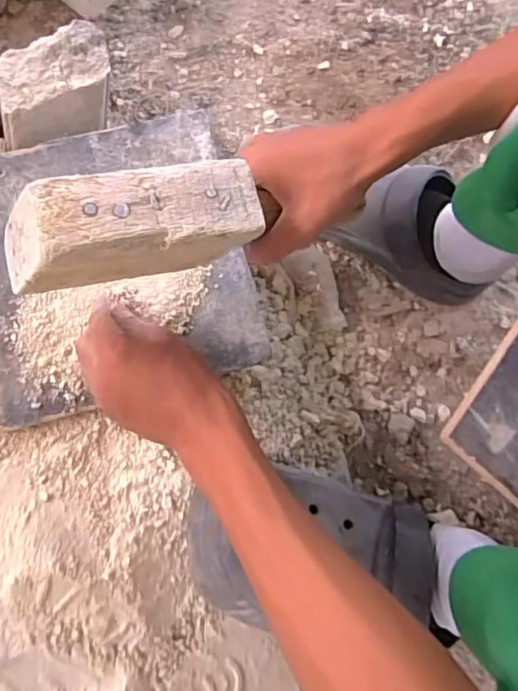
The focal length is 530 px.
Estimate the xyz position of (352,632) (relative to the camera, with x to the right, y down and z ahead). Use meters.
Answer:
(0.038, 0.124, 0.295)

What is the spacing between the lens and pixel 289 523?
1.075ft

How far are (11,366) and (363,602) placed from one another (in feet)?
0.982

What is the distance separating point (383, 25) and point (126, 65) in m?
0.321

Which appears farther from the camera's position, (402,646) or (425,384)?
(425,384)

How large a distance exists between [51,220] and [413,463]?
45.2cm

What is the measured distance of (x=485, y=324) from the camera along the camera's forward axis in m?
0.612

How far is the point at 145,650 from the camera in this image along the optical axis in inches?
17.74

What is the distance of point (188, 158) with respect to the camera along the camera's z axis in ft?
1.561

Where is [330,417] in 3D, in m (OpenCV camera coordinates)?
(0.060, 0.056, 0.543)

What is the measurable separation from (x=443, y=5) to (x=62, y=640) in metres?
0.766

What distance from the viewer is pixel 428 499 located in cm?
59.0

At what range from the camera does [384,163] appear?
344 mm

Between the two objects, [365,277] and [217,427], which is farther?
[365,277]

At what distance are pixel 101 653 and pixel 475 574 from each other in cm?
26.6

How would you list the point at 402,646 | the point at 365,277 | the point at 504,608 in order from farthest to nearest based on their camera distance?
1. the point at 365,277
2. the point at 504,608
3. the point at 402,646

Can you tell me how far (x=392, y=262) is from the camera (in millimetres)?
547

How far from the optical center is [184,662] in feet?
1.535

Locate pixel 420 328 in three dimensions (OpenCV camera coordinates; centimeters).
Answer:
(16.0, -3.0, 59.4)

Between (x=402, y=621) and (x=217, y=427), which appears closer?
(x=402, y=621)

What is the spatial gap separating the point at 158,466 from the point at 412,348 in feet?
0.947

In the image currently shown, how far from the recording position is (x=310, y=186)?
34.4cm

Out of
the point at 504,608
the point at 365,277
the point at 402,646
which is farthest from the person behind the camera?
the point at 365,277
